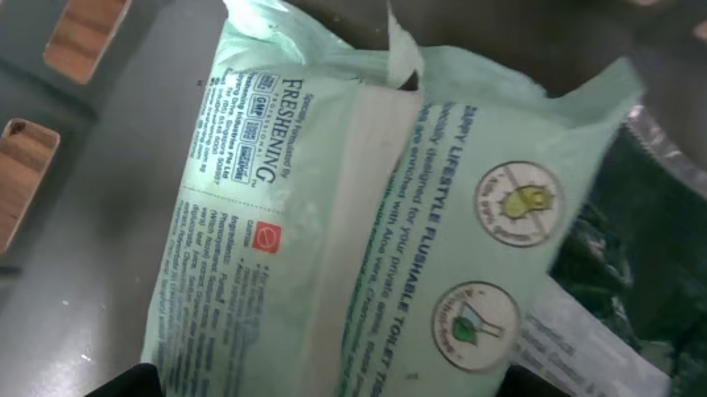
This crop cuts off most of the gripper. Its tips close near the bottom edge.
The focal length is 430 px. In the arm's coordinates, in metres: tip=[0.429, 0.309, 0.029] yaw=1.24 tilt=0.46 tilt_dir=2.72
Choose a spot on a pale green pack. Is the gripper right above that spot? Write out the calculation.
Pale green pack: pixel (330, 380)
Where the gripper would land: (322, 389)
Error right in the image: about 0.001 m
Error up in the image: about 0.008 m
Image right, in the arm's axes = (cos(yaw), sin(yaw)) = (cos(1.24), sin(1.24)) = (0.325, 0.946)
Image up, in the arm's axes = (-sin(yaw), cos(yaw)) = (-0.946, 0.325)
Move = error right * image right + error up * image up = 0.001 * (0.325, 0.946) + 0.008 * (-0.946, 0.325) = (-0.007, 0.004) m
New position = tip + move = (0.429, 0.309) + (-0.007, 0.004) = (0.422, 0.313) m
Length of the move = sqrt((-0.007)^2 + 0.004^2) = 0.008 m
Lined up (within 0.02 m)? 0.008 < 0.02, so yes
